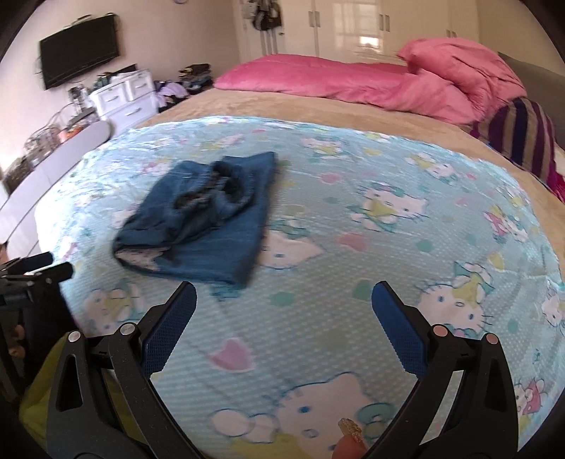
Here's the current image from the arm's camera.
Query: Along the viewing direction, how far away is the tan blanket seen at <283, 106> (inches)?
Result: about 26.8 in
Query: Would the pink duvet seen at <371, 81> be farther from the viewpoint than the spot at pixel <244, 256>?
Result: yes
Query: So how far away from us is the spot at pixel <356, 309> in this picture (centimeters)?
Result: about 17.2 cm
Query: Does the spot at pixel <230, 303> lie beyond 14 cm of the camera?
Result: yes
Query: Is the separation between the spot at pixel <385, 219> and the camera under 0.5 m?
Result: yes
